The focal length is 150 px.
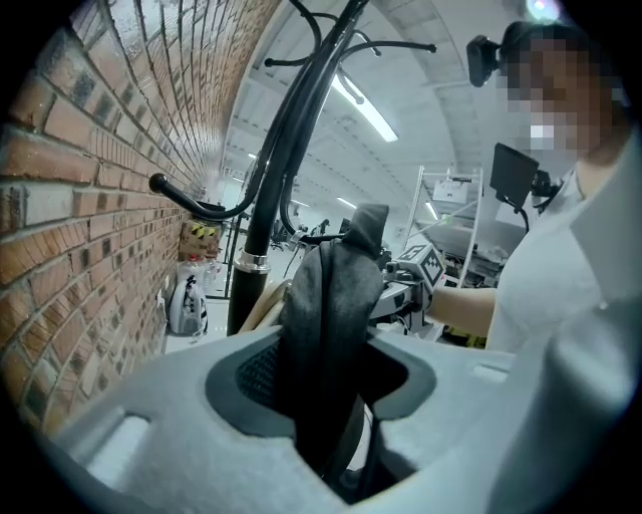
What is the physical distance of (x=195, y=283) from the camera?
99.1 centimetres

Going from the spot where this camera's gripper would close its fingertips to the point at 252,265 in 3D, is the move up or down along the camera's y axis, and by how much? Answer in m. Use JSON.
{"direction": "up", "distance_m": 0.040}

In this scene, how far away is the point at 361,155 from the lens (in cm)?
257.2

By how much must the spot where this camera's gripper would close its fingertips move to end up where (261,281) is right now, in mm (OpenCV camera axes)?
(-90, -18, 88)

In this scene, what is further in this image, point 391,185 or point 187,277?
point 391,185

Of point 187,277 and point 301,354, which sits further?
point 187,277

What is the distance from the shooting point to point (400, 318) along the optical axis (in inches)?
10.00

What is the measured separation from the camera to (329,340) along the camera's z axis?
8.2cm

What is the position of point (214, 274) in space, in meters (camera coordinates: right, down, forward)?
(-1.259, 0.223, 1.554)

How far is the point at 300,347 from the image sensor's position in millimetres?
82

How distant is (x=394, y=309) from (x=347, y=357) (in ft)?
0.624

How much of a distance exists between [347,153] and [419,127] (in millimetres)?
1638

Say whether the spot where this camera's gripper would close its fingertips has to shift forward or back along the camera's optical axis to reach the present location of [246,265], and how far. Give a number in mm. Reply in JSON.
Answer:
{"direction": "forward", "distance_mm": 77}

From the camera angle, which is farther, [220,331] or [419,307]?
[220,331]

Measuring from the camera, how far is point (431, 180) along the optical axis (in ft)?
4.136

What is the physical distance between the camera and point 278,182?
18.1 cm

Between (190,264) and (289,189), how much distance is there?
1620 mm

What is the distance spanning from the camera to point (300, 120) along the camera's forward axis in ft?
0.554

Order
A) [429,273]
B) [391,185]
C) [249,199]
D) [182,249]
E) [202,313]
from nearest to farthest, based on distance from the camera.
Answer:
[249,199]
[429,273]
[202,313]
[182,249]
[391,185]

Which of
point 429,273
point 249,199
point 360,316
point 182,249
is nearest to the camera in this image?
point 360,316

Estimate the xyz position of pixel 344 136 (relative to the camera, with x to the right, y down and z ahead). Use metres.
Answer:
(0.400, -2.083, 2.219)

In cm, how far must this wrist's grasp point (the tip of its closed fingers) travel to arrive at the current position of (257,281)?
12.7

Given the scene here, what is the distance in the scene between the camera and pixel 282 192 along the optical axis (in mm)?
186

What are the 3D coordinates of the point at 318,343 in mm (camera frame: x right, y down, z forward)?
(-2, 53, 84)

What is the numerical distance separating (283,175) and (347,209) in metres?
4.768

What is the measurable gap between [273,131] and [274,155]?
1.40 inches

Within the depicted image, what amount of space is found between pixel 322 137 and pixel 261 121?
130.6 cm
